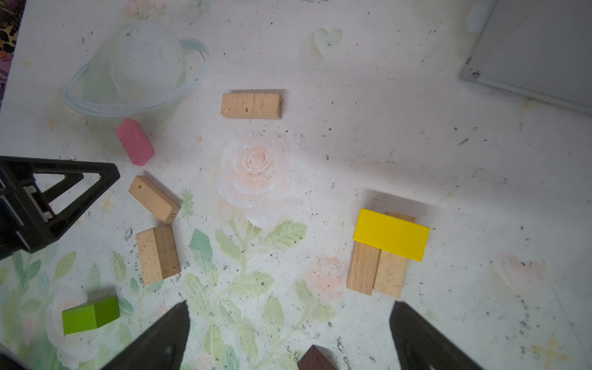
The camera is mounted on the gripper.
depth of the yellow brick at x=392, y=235 19.0 cm
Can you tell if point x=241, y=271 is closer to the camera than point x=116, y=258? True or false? True
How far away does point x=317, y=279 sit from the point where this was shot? 23.2 cm
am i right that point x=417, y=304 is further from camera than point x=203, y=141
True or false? False
